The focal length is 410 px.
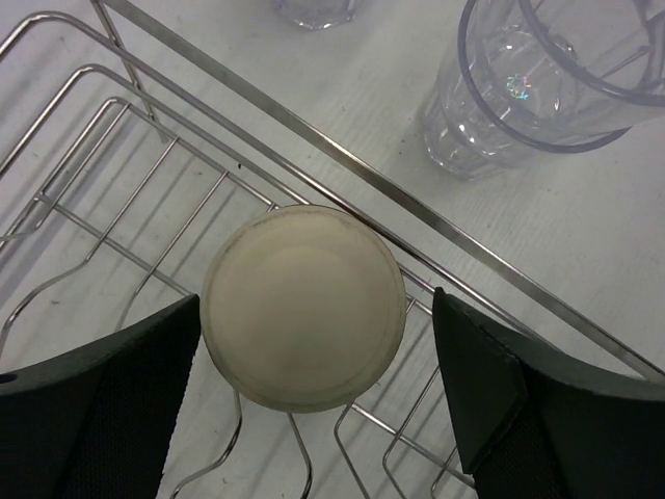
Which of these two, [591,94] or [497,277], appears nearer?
[591,94]

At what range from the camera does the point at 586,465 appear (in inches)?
2.44

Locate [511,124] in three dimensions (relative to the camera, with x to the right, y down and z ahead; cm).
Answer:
(6.6, -4.9, 15.3)

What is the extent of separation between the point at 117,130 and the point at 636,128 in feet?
1.024

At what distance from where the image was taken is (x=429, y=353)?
0.231m

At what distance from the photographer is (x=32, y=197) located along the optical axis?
0.218m

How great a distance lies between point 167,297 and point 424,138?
17.1 cm

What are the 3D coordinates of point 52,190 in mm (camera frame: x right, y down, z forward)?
(-158, -34, 221)

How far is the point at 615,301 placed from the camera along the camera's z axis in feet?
0.804

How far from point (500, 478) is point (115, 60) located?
0.264 meters

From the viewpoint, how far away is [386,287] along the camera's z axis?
124 mm

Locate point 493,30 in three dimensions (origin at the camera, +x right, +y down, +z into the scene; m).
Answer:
(0.053, -0.077, 0.139)

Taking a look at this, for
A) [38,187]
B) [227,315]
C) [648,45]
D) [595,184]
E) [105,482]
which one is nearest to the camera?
[105,482]

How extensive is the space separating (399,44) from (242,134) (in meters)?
0.106

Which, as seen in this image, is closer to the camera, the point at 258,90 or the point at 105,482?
the point at 105,482

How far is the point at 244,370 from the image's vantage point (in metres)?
0.120

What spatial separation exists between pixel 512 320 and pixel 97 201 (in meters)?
0.244

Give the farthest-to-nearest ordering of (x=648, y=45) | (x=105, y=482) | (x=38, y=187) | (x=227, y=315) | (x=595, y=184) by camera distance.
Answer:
(x=595, y=184)
(x=38, y=187)
(x=648, y=45)
(x=227, y=315)
(x=105, y=482)

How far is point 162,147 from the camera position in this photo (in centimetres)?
22.6

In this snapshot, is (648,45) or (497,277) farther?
(497,277)

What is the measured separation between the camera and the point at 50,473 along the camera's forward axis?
0.239ft

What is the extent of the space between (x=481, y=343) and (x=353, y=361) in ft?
0.129

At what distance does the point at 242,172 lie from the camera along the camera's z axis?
0.747 feet
